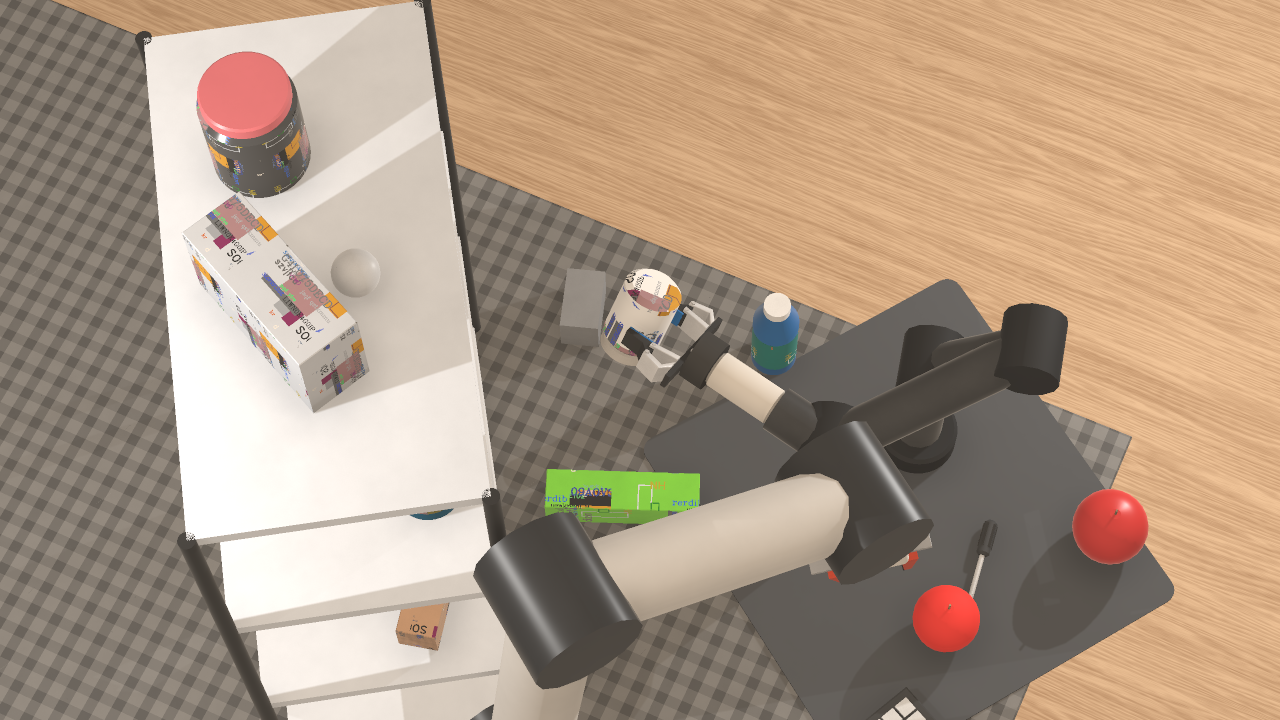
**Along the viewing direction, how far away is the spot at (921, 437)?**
2.93 metres

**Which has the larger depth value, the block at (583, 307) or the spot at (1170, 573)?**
the spot at (1170, 573)

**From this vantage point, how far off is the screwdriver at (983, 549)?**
2.92 metres

